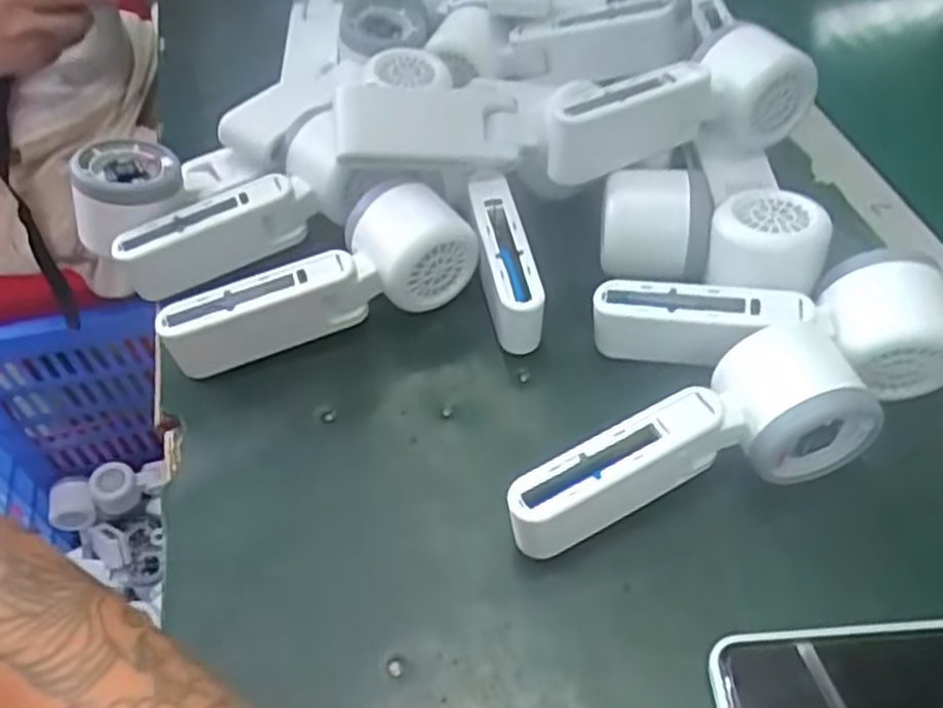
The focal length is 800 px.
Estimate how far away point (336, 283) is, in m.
0.393
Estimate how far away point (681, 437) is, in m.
0.330
